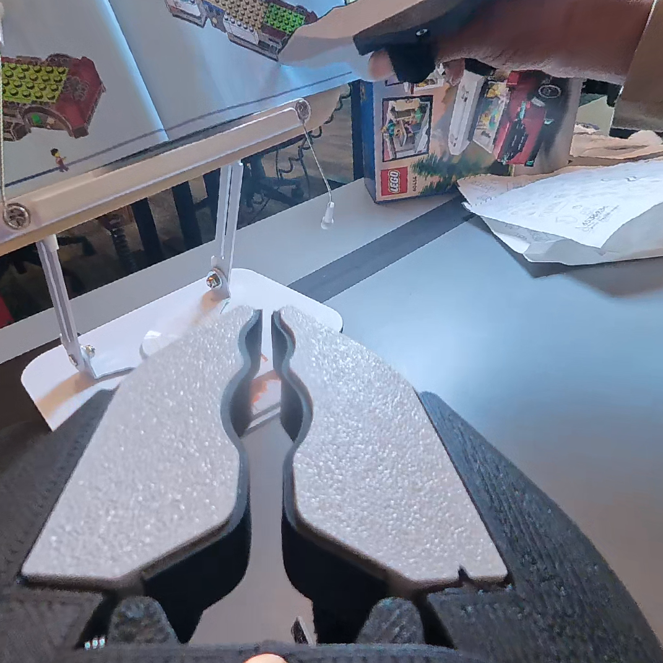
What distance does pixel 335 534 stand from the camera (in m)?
0.069

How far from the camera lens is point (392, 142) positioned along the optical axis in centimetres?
57.1

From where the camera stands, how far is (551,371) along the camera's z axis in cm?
34.5

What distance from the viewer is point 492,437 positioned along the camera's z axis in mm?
300

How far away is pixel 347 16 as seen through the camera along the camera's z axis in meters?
0.291

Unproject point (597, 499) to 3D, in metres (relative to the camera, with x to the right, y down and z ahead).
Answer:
(0.128, 0.085, 0.263)

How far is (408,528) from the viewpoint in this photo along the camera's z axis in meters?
0.071

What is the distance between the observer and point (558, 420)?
309mm

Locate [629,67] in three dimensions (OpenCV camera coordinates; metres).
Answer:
(0.156, -0.140, 0.298)

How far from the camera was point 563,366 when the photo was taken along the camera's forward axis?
0.348 m

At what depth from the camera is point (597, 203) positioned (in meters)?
0.448

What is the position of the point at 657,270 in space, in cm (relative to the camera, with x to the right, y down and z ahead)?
(25.3, -4.6, 43.7)
